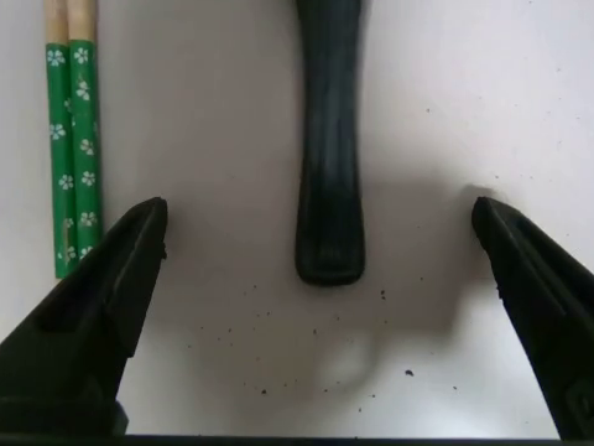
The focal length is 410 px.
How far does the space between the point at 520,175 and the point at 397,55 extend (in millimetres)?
60

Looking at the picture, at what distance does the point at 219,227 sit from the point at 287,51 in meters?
0.067

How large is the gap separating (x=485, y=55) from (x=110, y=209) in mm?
144

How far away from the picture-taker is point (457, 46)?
140 mm

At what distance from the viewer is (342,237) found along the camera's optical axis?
0.463 feet

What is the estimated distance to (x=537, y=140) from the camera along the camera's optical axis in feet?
0.460

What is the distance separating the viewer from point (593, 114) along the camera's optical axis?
138 mm

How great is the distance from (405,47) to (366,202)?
0.055m

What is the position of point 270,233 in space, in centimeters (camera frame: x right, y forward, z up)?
(-1.0, 14.8, -0.4)

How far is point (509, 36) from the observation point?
0.139m

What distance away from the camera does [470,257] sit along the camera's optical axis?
0.473 feet

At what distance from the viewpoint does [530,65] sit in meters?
0.139

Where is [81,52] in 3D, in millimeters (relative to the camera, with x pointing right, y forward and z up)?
(-75, 140, 59)

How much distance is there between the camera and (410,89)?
0.141m

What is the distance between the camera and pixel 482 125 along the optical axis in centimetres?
14.1

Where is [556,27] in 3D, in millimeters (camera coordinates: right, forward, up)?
(88, 138, 66)

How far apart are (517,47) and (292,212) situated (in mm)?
96

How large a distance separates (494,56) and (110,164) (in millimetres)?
140
